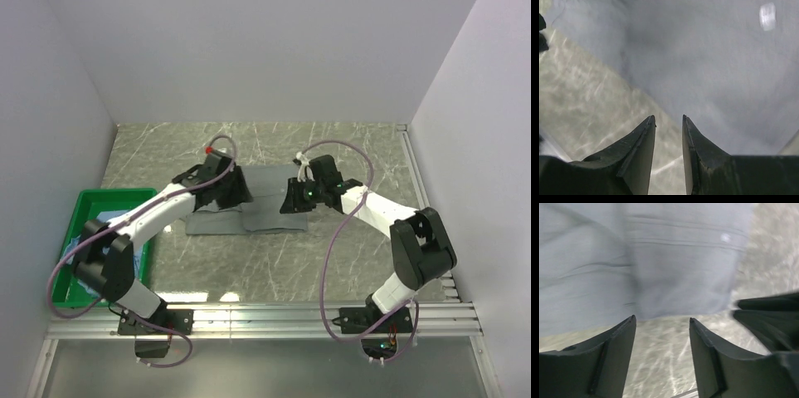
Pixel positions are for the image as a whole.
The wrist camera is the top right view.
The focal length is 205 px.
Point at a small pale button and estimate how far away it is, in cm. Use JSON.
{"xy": [767, 16], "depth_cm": 19.0}
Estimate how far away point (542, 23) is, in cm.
18.8
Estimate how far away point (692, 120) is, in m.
0.246
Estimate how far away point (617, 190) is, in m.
0.060
